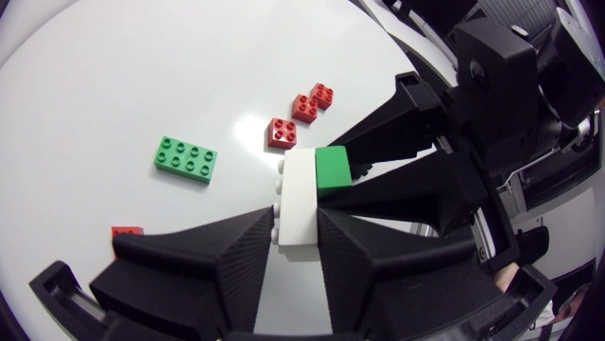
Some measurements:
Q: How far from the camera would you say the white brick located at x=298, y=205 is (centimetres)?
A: 11.8 cm.
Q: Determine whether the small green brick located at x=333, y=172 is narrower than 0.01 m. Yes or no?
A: No.
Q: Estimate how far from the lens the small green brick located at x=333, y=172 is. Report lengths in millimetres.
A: 123 mm.
